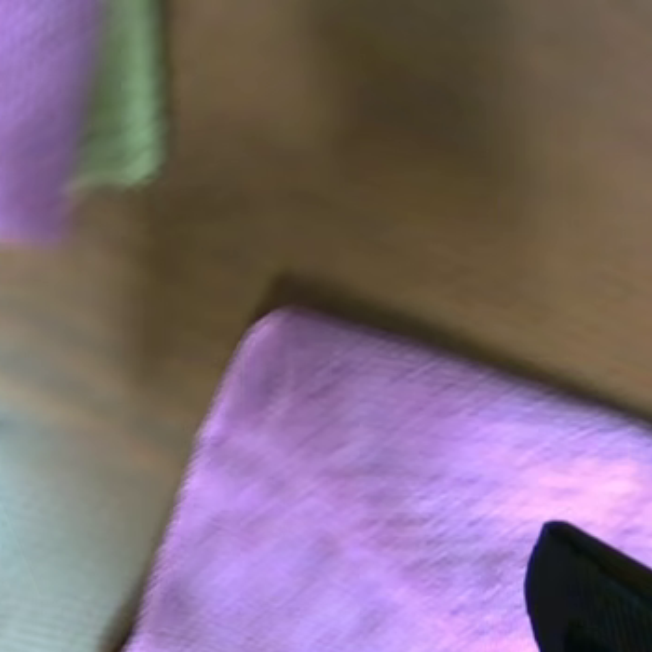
- Please say if the cloth seen at (392, 459) is on the left or right of the tool.
- Aligning the TCP with the cloth seen at (392, 459) requires a shift to the right.
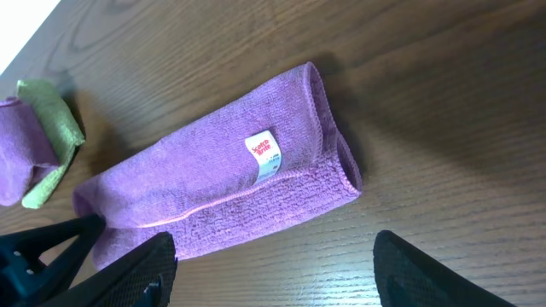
- Please say if the cloth seen at (181, 190) is on the left or right of the tool.
- Aligning the TCP with the cloth seen at (181, 190) requires a shift to the left.
